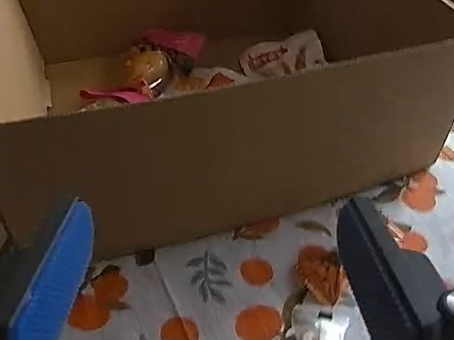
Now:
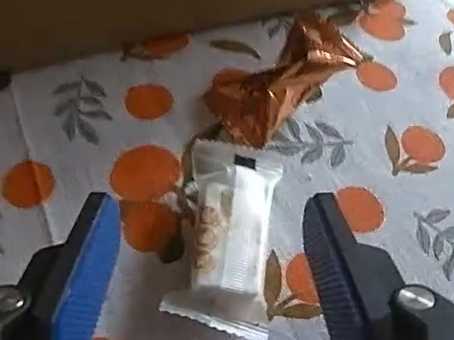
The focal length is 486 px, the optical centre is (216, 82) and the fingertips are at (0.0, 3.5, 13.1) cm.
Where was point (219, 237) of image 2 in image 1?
out of view
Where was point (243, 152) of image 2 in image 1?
[324, 309]
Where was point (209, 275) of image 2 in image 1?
out of view
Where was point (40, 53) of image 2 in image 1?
[173, 237]
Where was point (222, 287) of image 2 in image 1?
out of view
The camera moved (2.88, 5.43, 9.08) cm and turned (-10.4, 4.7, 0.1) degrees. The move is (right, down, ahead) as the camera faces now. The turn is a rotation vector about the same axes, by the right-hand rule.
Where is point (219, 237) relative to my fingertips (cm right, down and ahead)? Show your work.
In image 1: out of view, so can't triangulate
Estimated depth ~ 14.4 cm
Right of the camera ~ 0.1 cm
Down from the camera ~ 4.8 cm
Offset = (right, down, depth) - fingertips = (0.1, 4.8, 14.4) - (0.0, 3.5, 13.1) = (0.1, 1.3, 1.3) cm
Between the fingers? maybe
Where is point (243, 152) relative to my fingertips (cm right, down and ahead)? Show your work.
In image 1: (324, 309)
Lens distortion: too large to triangulate
Estimated depth ~ 17.6 cm
Right of the camera = (x - centre x) * depth / focal length = (243 - 216) * 17.6 / 486 = 1.0 cm
Down from the camera = (y - centre y) * depth / focal length = (152 - 82) * 17.6 / 486 = 2.5 cm
Offset = (right, down, depth) - fingertips = (1.0, 2.5, 17.6) - (0.0, 3.5, 13.1) = (1.0, -1.0, 4.5) cm
Between the fingers? no
